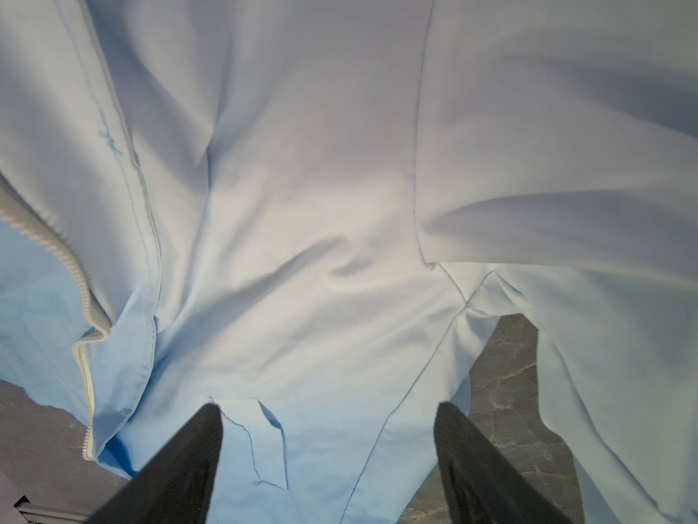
Say which is more distant from the camera: the point at (316, 437) or the point at (332, 342). Answer: point at (316, 437)
Find the distance between the point at (484, 97) and the point at (41, 326). [millimeters] Just the number. Answer: 414
Tell me the distance between the camera and the point at (41, 326). [millimeters] Just the number. Answer: 276
Could you estimate how far the point at (104, 253) is from the camera, in millimeters? Just the number. Answer: 135
Which sits closer to the camera, the point at (492, 91) or the point at (109, 261), in this frame? Answer: point at (492, 91)
Say the depth of the point at (484, 97). [millimeters] Just the number. Answer: 108
Distance of the point at (109, 261) relative to the point at (104, 253), in millimeters? Just the number. Answer: 8
Between the point at (492, 91) and the point at (332, 342), how far is it, in millimeters? Just the number. Answer: 136
